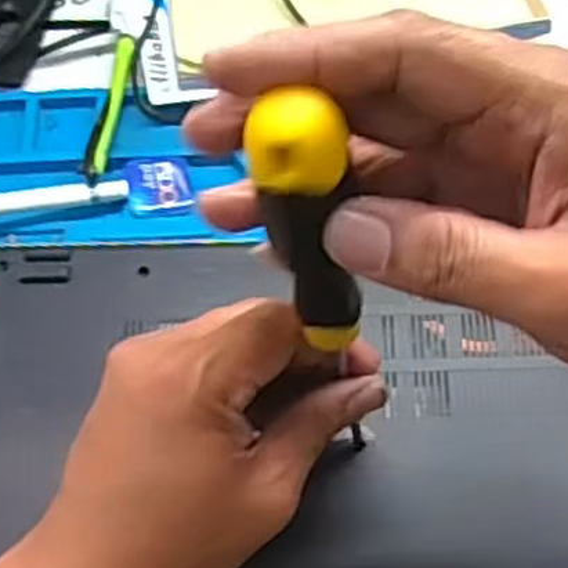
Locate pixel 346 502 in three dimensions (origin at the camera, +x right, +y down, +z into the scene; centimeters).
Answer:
(2.7, 9.6, 38.5)

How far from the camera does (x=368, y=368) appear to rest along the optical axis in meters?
0.347

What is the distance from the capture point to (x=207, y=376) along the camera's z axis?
29.9 cm

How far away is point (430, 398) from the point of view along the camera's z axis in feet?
1.351

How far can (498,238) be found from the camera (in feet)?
0.745

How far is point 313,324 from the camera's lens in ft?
1.001

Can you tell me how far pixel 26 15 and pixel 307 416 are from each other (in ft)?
1.166

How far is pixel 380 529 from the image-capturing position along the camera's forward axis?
37.7 cm

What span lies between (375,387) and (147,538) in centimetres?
10.6

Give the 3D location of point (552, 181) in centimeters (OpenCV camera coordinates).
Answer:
(6.9, -2.6, 23.3)

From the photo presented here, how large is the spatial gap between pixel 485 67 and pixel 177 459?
15.5 cm

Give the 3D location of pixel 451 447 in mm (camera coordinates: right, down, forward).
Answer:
(76, 74, 396)

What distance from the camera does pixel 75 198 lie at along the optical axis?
0.495m

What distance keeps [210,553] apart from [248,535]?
0.015 m

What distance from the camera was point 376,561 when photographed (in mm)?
369

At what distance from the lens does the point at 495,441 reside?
0.395m

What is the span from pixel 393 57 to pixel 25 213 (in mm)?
314

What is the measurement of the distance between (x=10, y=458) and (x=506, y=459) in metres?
0.227
